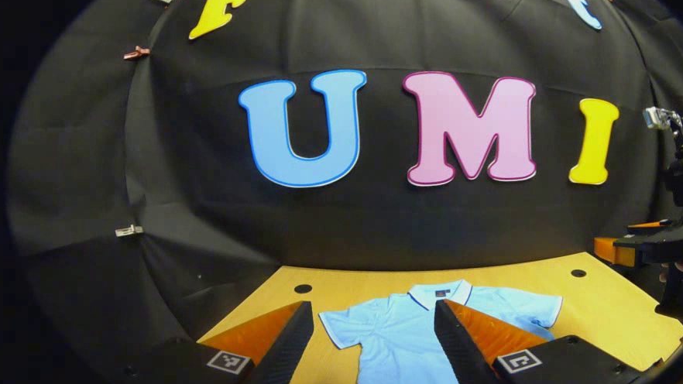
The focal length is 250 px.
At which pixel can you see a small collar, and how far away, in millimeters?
[441, 292], 585 millimeters

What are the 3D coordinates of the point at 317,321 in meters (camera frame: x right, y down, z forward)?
(-0.068, 0.358, 0.529)

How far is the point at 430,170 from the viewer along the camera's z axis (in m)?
0.566

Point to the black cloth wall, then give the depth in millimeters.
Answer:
(375, 220), 652 millimeters

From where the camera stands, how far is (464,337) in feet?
0.298

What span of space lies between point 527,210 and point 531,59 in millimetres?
493

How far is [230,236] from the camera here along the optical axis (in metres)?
0.752

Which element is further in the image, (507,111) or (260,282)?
(260,282)

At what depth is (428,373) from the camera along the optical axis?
11.72 inches

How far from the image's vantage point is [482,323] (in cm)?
10.1

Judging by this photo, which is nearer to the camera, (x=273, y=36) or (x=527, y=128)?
(x=527, y=128)

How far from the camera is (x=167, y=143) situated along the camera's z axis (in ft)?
2.195

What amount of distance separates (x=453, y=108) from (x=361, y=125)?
0.751ft

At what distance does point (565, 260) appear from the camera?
0.524 m

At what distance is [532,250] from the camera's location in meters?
0.572

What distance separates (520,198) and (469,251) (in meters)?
0.227

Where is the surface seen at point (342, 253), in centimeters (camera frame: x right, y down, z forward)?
(0.1, 21.0, 72.5)

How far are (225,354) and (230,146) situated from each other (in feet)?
2.235

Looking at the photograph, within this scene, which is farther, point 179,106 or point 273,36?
point 179,106

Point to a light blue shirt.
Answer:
[406, 367]
